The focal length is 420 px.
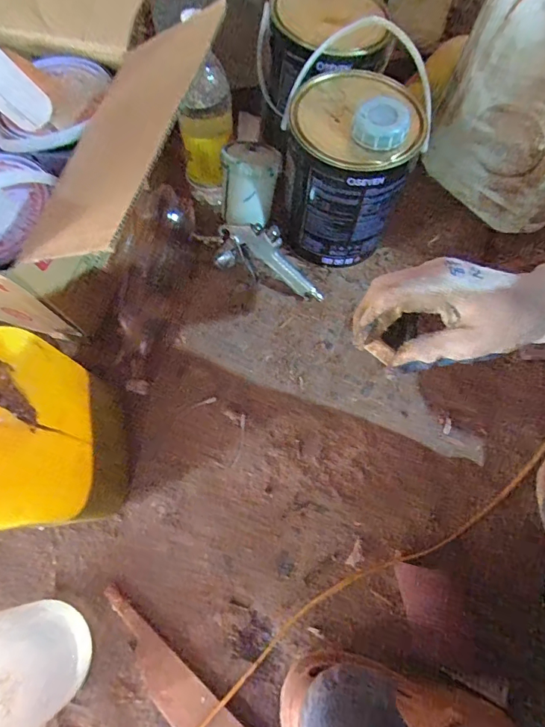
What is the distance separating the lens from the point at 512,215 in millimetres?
653

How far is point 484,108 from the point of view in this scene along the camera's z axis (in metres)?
0.563

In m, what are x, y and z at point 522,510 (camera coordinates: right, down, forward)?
(0.326, 0.193, 0.554)

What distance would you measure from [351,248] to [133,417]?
1.310 ft

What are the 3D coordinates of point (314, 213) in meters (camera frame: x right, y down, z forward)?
(0.058, -0.207, 0.585)

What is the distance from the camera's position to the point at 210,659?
510 millimetres

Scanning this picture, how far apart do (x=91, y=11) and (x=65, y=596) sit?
76.2 centimetres

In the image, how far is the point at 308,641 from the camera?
51.4 centimetres

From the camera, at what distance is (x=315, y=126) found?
0.523m

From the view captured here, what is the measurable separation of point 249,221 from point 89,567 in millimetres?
519

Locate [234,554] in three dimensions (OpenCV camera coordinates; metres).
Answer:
(-0.049, 0.247, 0.547)

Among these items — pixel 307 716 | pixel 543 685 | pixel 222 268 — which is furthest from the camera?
pixel 222 268

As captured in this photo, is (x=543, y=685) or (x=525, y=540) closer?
(x=543, y=685)

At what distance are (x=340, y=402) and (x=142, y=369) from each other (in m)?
0.281

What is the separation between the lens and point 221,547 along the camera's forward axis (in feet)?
1.808

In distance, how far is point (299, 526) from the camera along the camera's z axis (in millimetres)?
556

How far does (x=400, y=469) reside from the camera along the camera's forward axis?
57.7 centimetres

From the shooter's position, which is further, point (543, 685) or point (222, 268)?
point (222, 268)

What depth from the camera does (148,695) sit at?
502 millimetres

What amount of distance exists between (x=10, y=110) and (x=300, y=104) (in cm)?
34.0

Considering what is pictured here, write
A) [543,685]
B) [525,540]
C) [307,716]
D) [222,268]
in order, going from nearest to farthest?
[307,716] < [543,685] < [525,540] < [222,268]

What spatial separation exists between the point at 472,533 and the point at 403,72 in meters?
0.654

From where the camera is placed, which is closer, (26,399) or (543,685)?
(26,399)
